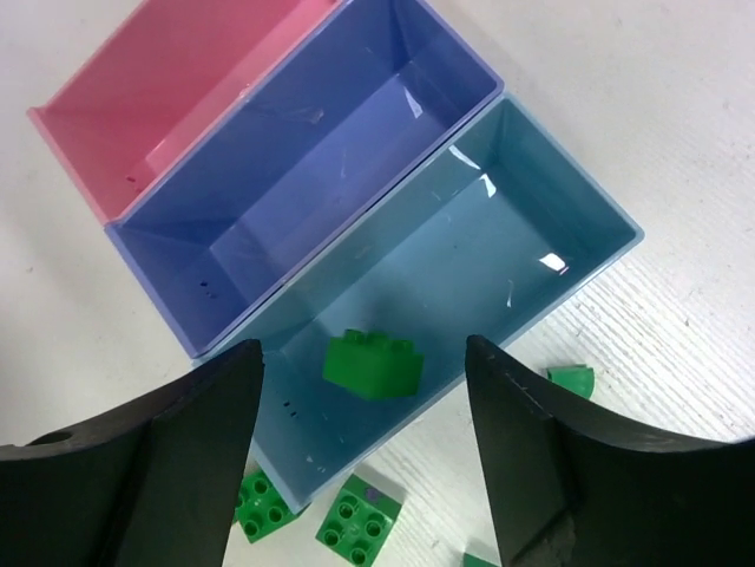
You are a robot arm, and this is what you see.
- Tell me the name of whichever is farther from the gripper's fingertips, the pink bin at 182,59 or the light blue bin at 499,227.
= pink bin
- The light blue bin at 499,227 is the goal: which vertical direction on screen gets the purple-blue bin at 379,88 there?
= down
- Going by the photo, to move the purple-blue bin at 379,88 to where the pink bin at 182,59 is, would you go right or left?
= left
